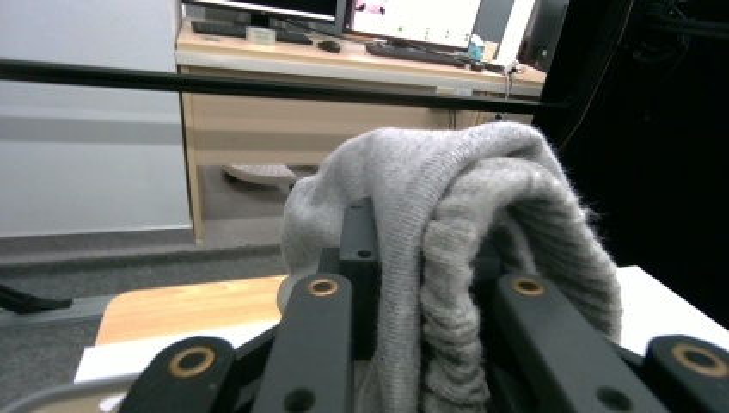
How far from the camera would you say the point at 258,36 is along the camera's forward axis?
4.256 ft

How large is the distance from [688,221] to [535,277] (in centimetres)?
149.1

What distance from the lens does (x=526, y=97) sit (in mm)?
1652

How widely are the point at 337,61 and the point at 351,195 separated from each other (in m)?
1.295

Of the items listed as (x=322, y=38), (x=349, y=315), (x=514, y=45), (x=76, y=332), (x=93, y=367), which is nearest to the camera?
(x=349, y=315)

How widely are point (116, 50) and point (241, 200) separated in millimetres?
848

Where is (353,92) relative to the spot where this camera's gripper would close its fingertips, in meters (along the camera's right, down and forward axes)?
(-0.043, -0.338, 0.962)

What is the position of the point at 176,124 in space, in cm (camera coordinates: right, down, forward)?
(-62.2, -27.0, 122.5)

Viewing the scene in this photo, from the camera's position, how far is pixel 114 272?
4.128 feet

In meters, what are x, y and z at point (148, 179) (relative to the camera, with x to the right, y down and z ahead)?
(-0.747, -0.093, 1.283)

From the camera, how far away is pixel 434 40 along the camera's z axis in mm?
1737

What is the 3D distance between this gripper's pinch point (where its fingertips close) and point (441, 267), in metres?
0.040

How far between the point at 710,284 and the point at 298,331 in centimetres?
151.3

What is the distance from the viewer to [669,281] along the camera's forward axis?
1.238m

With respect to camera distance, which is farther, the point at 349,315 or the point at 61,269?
the point at 61,269

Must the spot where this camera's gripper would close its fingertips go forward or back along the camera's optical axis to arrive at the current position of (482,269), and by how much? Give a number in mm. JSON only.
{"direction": "back", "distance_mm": 33}

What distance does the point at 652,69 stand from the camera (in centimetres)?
126.3

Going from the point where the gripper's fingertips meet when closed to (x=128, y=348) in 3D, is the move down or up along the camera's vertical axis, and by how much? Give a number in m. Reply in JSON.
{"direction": "down", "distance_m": 0.131}

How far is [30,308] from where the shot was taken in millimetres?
1037

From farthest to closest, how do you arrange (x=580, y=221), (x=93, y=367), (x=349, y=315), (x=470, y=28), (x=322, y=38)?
(x=470, y=28)
(x=322, y=38)
(x=93, y=367)
(x=580, y=221)
(x=349, y=315)

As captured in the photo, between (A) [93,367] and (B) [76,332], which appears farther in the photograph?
(B) [76,332]

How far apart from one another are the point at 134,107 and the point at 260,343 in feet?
4.364

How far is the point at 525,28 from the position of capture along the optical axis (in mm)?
2038

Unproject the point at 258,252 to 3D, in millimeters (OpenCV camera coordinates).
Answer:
(-422, 180, 1482)

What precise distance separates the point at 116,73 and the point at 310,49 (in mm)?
700

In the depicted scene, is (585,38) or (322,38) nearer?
(585,38)

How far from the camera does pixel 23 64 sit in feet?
2.573
